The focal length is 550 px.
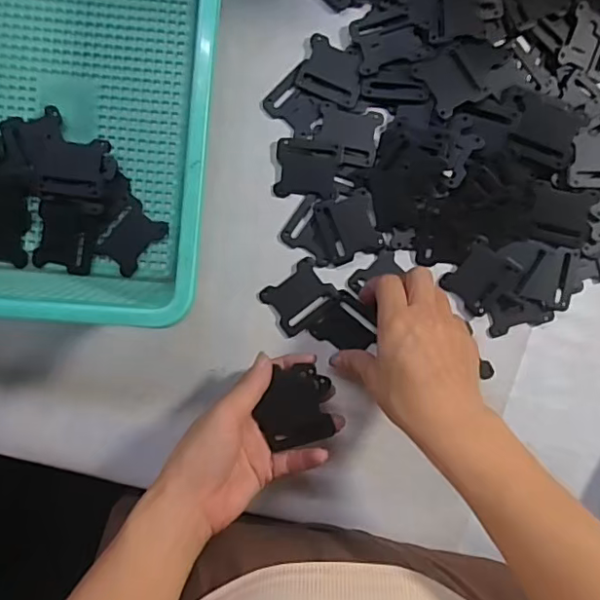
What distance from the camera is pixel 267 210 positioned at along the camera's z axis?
0.424 m

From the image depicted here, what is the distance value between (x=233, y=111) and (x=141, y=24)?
96 millimetres

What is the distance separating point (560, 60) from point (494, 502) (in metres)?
0.334

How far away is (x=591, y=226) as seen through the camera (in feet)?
1.366

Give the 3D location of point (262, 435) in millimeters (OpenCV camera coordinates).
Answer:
(-27, 99, 396)

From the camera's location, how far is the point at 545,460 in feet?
1.456

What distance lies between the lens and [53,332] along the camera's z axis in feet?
1.373

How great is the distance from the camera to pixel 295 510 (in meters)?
0.426

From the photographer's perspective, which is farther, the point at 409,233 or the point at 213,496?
the point at 409,233

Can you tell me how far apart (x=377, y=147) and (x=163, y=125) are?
0.166 meters

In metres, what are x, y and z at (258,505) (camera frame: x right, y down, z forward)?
(-0.032, 0.160, 0.426)

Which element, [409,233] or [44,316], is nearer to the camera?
[44,316]

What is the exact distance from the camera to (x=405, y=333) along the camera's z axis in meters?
0.348

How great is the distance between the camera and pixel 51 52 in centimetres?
41.4

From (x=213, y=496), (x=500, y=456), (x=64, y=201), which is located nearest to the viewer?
(x=500, y=456)

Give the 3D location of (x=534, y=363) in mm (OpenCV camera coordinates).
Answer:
(189, 52, 441)

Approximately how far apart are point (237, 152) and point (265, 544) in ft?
0.930

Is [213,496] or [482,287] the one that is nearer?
[213,496]

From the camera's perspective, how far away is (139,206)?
0.417 m

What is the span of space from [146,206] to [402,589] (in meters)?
0.313

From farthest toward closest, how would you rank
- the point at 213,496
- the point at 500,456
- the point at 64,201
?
the point at 64,201 → the point at 213,496 → the point at 500,456

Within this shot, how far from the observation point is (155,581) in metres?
0.314

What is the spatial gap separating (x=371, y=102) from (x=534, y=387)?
26.1cm
